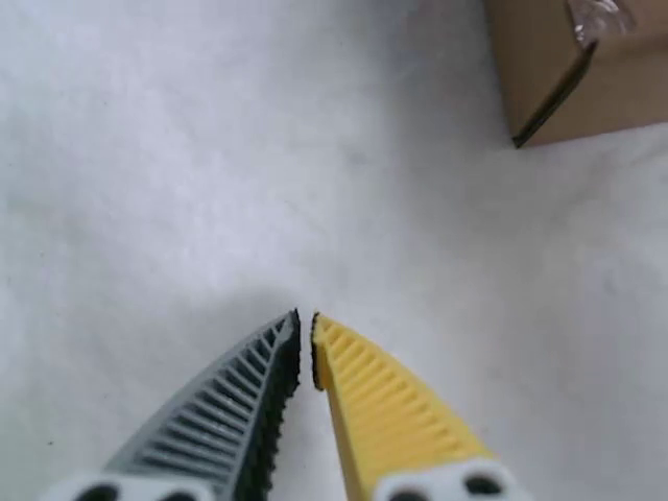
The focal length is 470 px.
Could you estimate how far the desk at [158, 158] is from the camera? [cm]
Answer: Somewhere near 19.1cm.
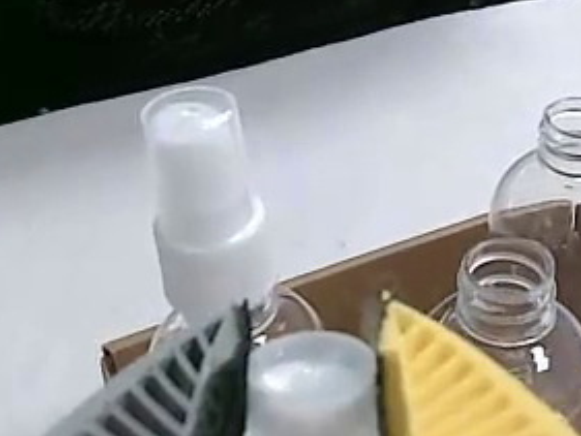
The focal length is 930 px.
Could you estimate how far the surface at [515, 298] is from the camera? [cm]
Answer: Somewhere near 20.8cm.
